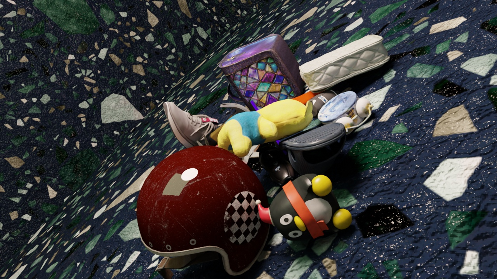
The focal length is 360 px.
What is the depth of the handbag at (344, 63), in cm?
83.4
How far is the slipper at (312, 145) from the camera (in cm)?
67.5
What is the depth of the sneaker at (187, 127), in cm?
110.3
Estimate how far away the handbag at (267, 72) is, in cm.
104.3
